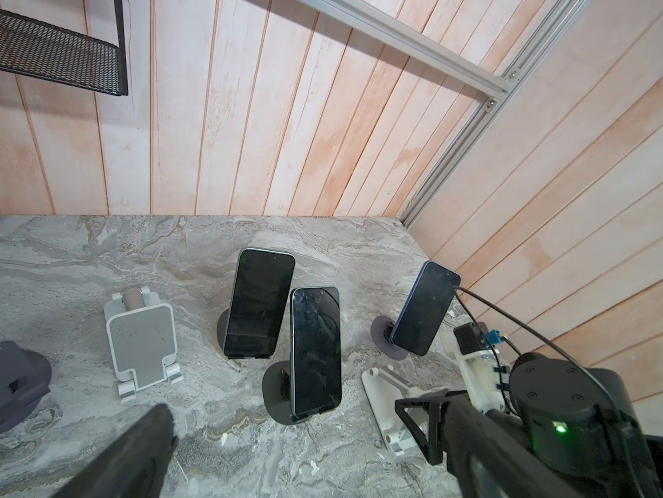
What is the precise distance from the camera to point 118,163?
420 millimetres

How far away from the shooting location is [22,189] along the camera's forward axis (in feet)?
1.229

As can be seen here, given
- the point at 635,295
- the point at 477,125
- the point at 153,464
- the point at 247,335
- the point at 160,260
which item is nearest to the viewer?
the point at 153,464

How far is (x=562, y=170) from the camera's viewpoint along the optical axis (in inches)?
24.94

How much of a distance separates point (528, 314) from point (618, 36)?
1.724ft

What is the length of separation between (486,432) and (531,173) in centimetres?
75.0

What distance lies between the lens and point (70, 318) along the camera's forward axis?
32.7cm

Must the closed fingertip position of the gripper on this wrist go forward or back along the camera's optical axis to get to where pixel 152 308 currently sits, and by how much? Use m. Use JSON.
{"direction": "forward", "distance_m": 0.210}

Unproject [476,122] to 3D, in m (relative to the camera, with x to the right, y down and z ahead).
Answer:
(0.357, -0.293, 0.736)

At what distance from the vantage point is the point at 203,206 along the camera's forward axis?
543 mm

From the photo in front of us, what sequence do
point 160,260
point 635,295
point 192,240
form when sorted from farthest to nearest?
point 635,295 > point 192,240 > point 160,260

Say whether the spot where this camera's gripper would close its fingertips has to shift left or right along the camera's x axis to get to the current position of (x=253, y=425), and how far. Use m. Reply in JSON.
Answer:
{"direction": "left", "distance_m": 0.092}

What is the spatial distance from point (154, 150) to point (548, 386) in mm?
562

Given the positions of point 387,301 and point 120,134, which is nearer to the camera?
point 120,134

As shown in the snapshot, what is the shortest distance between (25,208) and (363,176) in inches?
25.29

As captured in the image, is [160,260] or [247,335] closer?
[247,335]

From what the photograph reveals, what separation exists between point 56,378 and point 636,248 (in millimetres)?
918

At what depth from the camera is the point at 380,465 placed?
0.383 metres

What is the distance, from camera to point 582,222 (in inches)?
24.15

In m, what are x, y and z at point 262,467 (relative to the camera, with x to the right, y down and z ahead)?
(-0.083, 0.243, 0.320)

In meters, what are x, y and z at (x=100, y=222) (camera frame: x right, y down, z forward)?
(-0.381, -0.041, 0.430)

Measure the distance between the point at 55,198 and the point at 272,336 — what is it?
39.8 cm

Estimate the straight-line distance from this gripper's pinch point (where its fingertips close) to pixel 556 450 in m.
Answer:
0.235

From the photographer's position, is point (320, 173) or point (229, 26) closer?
point (229, 26)

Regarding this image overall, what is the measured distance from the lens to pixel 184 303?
407mm

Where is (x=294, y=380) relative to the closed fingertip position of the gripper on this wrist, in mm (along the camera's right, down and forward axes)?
(-37, 93, 233)

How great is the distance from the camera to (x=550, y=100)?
2.107ft
